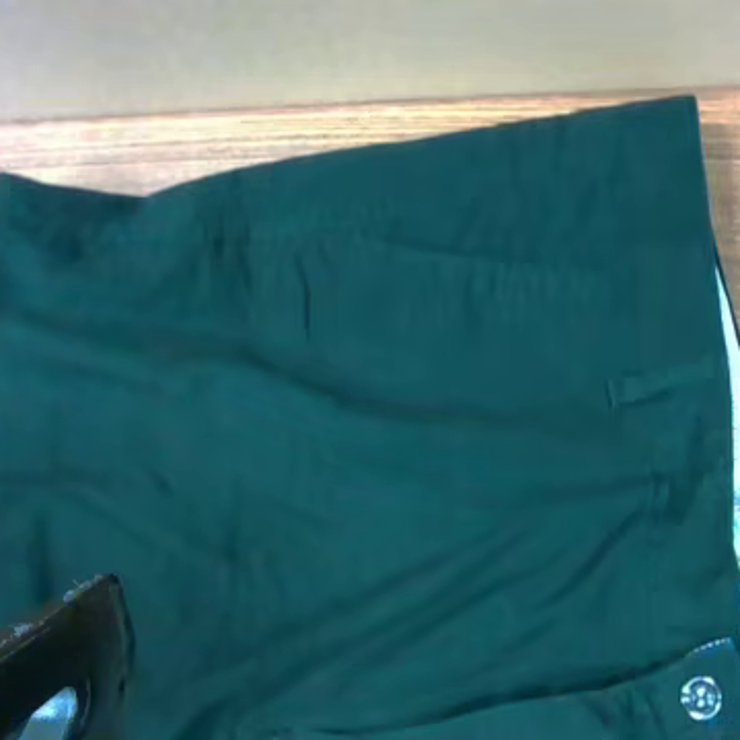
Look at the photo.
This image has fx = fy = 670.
Relative to my fingertips, how far to the side is the small round button? No need to be exact.
Answer: 9 centimetres right
How far is the dark fabric located at (313, 389) from where the fingertips are? No need to be exact.
Answer: approximately 24 centimetres
what is distance of the small round button to the camera
No need to be exact.
Answer: approximately 25 centimetres
In the gripper frame, how far must I translate up or down so I'm aligned with the small round button? No need to be exact.
Answer: 15 centimetres down
